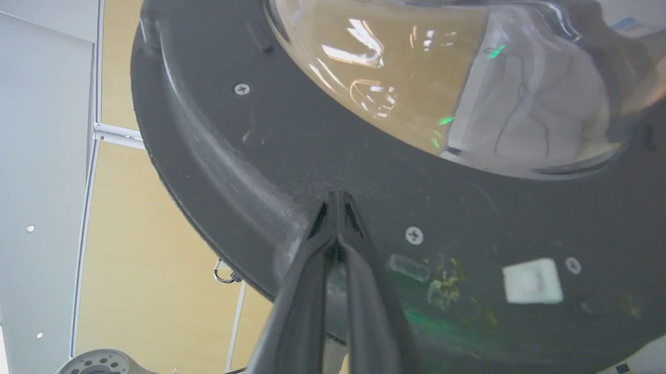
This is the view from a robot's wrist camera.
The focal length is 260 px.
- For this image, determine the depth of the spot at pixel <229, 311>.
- 86.5 cm.
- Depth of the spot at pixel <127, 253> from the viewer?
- 80.9 cm.
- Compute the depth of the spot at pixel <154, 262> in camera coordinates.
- 81.9 cm.
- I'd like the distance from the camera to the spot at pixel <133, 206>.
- 79.8 cm.
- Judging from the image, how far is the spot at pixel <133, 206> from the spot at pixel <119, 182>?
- 9.0 cm.
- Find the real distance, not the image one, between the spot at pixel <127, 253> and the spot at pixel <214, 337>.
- 40.2 cm.
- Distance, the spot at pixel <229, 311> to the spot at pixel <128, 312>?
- 33.2 cm.
